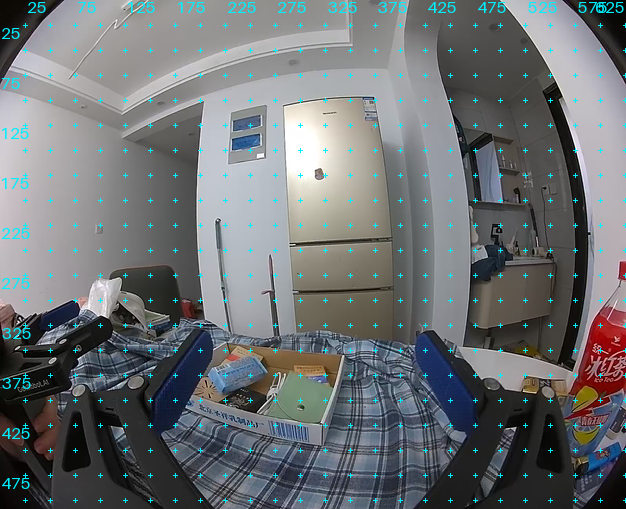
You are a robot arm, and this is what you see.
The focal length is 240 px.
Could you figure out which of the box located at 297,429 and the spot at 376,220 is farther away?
the spot at 376,220
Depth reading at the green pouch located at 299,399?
0.281 m
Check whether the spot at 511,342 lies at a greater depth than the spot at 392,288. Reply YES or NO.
YES
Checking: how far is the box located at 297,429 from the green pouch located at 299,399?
0.054 m
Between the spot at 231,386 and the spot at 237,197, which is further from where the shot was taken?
the spot at 237,197
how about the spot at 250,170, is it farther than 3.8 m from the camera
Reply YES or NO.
NO
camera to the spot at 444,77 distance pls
1.334 m
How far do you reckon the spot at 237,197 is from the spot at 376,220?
1.161 m
